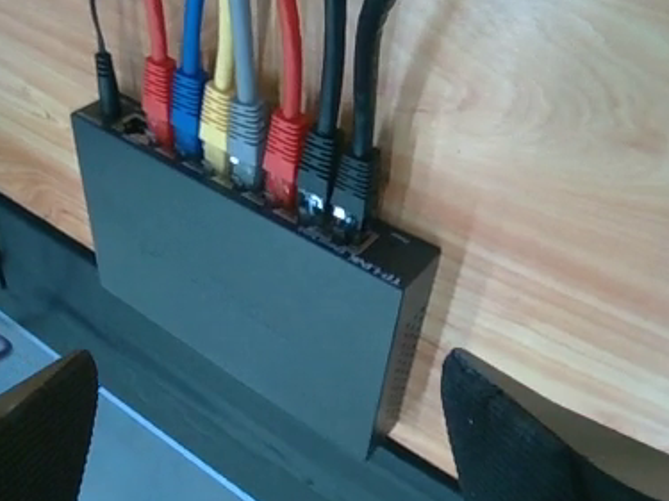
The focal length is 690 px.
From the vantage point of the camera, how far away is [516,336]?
9.13 inches

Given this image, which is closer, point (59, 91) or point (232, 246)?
point (232, 246)

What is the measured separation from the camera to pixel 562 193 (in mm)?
195

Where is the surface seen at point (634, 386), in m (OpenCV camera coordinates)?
(0.090, 0.041, 0.215)

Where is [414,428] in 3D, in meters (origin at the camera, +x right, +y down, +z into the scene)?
(0.033, 0.075, 0.291)

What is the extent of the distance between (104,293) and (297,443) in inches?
5.64

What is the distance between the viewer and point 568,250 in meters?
0.204

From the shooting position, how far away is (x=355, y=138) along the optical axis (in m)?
0.204

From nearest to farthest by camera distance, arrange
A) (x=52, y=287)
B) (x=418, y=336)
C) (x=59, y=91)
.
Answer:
(x=418, y=336) < (x=59, y=91) < (x=52, y=287)

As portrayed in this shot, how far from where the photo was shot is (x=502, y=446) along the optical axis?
0.108m

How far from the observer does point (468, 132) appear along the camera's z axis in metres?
0.202

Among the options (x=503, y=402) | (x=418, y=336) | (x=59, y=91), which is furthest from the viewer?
(x=59, y=91)

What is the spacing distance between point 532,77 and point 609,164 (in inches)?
1.17

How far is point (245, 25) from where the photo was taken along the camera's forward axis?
21.0cm

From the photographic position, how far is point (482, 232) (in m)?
0.218

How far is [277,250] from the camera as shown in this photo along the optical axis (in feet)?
0.795

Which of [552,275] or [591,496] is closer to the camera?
[591,496]

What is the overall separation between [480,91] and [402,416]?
0.494 ft

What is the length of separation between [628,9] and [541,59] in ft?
0.077

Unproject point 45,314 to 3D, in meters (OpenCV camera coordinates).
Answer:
(-0.201, 0.045, 0.465)

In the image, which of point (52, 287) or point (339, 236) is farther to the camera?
point (52, 287)

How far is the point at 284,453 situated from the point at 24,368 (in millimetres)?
304

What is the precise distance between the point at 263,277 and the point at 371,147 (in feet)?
0.242
